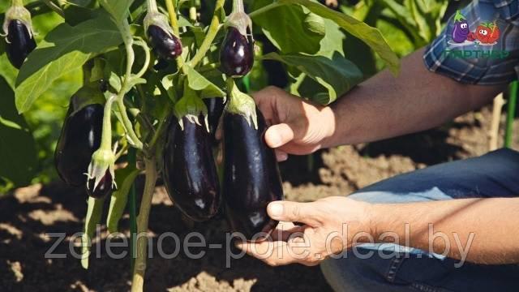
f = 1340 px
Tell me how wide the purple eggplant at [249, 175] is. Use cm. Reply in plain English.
A grasp on the purple eggplant at [249, 175] requires a jaw opening of about 8 centimeters.
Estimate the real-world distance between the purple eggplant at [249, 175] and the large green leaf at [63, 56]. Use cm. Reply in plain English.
Measured point to point, the purple eggplant at [249, 175] and the large green leaf at [63, 56] are 30 centimeters apart.
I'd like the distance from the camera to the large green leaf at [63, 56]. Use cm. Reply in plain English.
Looking through the camera, the large green leaf at [63, 56] is about 171 centimeters away.
